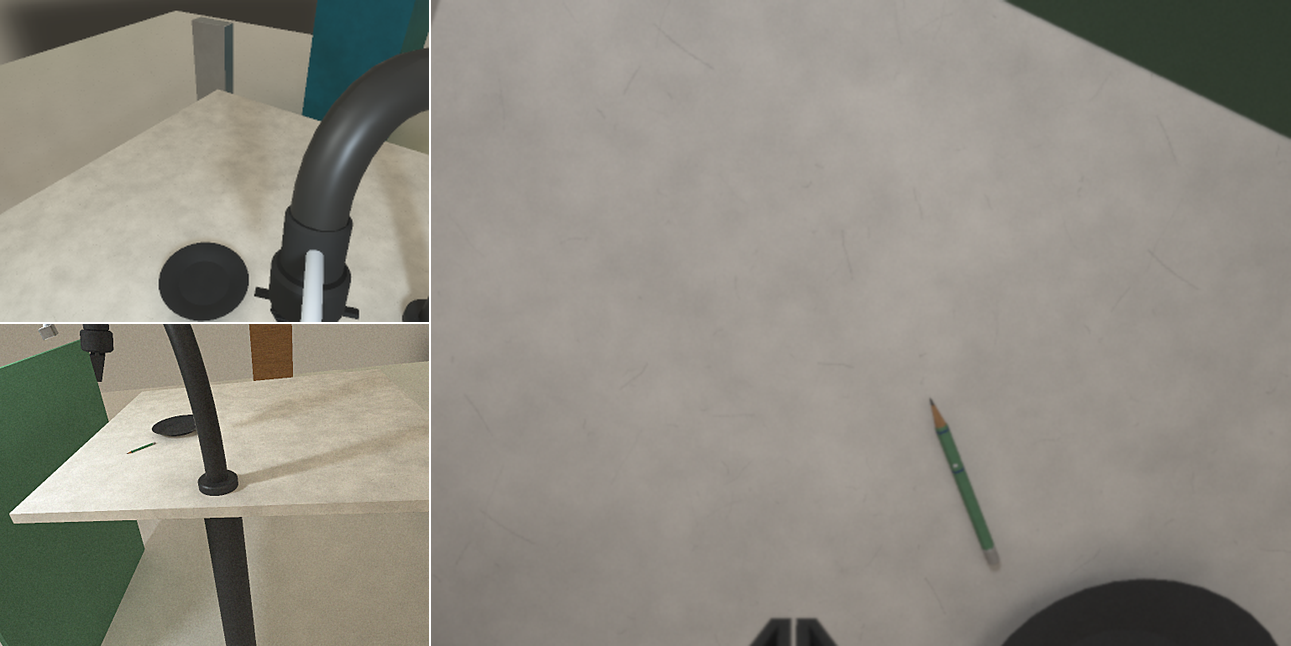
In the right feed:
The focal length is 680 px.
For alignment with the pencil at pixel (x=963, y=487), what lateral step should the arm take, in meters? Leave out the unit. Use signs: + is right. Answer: 0.08
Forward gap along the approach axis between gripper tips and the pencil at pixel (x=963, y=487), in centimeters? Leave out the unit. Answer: 20
